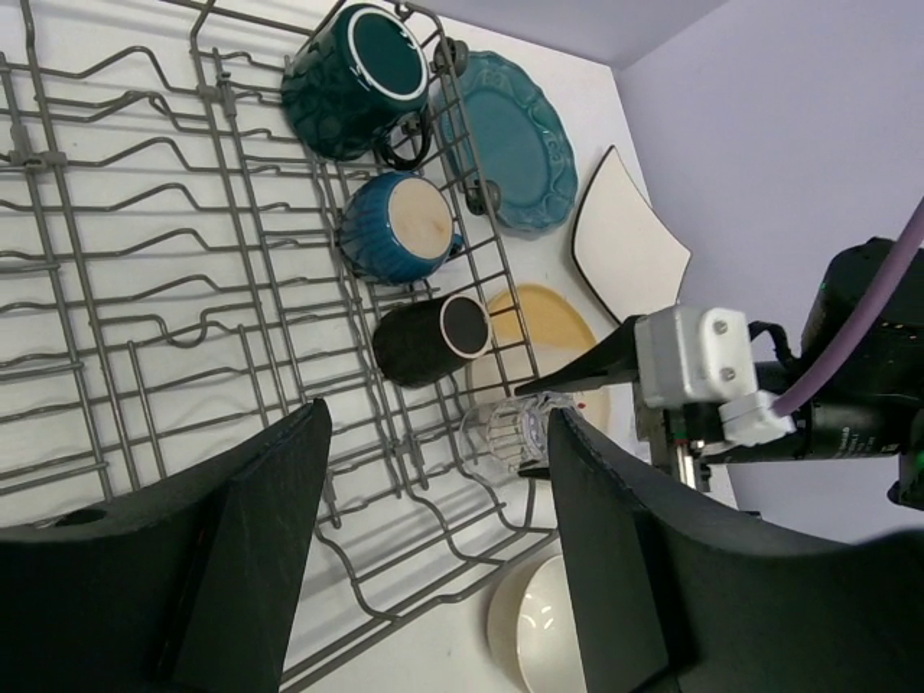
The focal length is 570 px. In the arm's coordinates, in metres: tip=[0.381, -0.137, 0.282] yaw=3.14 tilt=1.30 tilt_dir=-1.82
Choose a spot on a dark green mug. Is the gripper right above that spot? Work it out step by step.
Dark green mug: at (354, 83)
Spot straight below the gripper: (171, 483)
Offset right in the picture ≈ 0.052 m
Offset up in the picture ≈ 0.270 m
Picture right, in the arm's axes = (cos(yaw), sin(yaw)) = (cos(3.14), sin(3.14)) = (-1.000, 0.002)
Picture up, in the arm's axes = (-sin(yaw), cos(yaw)) = (-0.002, -1.000)
Move = offset right × picture right + offset up × picture up = 0.052 × (-1.000, 0.002) + 0.270 × (-0.002, -1.000) = (-0.053, -0.270) m
Goal = tip + move = (0.381, -0.137) + (-0.053, -0.270) = (0.328, -0.407) m
Distance to move = √((-0.053)² + (-0.270)²) = 0.275 m
Lined up (within 0.02 m)? 0.275 ≥ 0.02, so no
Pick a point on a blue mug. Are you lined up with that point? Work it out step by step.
Blue mug: at (396, 238)
Spot straight below the gripper: (171, 483)
Offset right in the picture ≈ 0.105 m
Offset up in the picture ≈ 0.175 m
Picture right, in the arm's axes = (cos(yaw), sin(yaw)) = (cos(3.14), sin(3.14)) = (-1.000, 0.002)
Picture up, in the arm's axes = (-sin(yaw), cos(yaw)) = (-0.002, -1.000)
Move = offset right × picture right + offset up × picture up = 0.105 × (-1.000, 0.002) + 0.175 × (-0.002, -1.000) = (-0.105, -0.175) m
Goal = tip + move = (0.381, -0.137) + (-0.105, -0.175) = (0.276, -0.312) m
Distance to move = √((-0.105)² + (-0.175)²) = 0.204 m
Lined up (within 0.02 m)? 0.204 ≥ 0.02, so no
